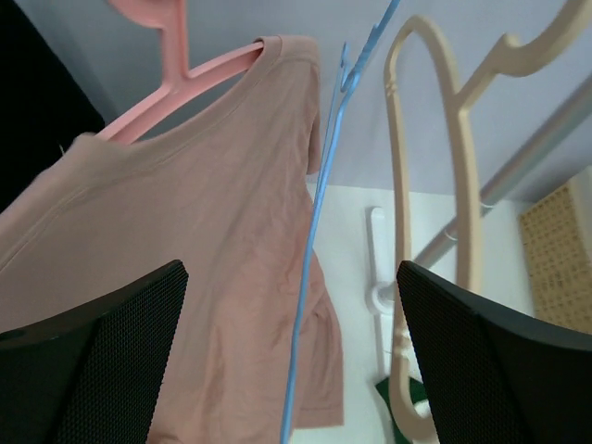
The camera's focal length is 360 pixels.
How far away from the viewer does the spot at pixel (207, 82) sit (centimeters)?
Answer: 23.3 centimetres
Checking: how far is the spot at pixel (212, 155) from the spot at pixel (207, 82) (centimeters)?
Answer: 6.0 centimetres
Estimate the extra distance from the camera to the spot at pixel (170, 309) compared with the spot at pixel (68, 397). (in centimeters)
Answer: 5.8 centimetres
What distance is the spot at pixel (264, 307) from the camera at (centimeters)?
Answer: 53.3 centimetres
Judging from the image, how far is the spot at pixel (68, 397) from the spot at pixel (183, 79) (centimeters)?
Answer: 18.7 centimetres
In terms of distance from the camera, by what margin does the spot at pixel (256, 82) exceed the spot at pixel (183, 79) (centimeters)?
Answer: 6.5 centimetres
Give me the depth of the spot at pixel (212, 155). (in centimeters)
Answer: 27.8 centimetres
